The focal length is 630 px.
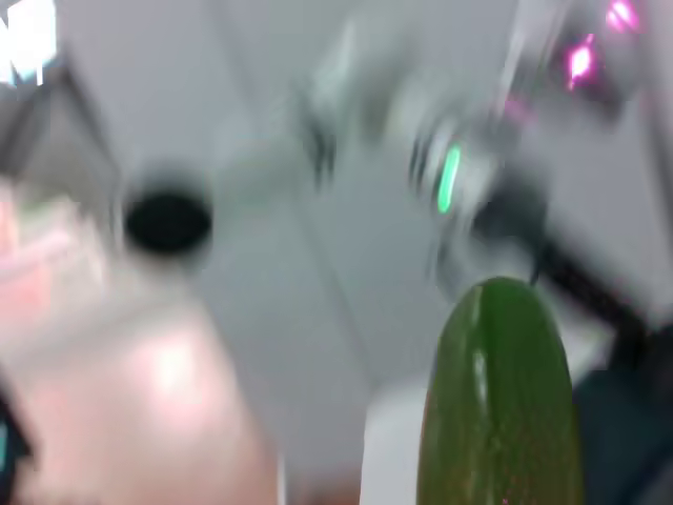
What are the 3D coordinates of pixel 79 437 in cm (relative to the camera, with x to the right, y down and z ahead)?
(-37.5, 26.0, 91.3)

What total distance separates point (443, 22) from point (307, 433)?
47.9 centimetres

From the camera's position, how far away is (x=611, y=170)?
0.597 m

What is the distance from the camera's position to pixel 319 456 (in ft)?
2.524

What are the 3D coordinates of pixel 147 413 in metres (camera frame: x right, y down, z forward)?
(-0.278, 0.226, 0.909)

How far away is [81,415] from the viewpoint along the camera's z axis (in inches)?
35.65

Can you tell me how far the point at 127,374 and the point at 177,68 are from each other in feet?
1.614

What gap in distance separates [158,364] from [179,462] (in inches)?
5.99

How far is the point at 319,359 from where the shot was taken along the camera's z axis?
71.6 cm

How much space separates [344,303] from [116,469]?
48.0 centimetres

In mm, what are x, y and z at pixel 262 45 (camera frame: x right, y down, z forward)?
(-71, -182, 559)

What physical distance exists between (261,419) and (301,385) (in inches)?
2.63

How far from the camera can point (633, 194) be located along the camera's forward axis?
604 mm

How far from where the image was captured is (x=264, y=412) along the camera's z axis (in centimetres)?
74.6

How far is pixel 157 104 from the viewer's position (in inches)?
22.49

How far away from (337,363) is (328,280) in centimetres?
10.5

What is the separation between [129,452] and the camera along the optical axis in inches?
36.23

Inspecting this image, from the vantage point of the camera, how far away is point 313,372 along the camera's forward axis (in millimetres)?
724
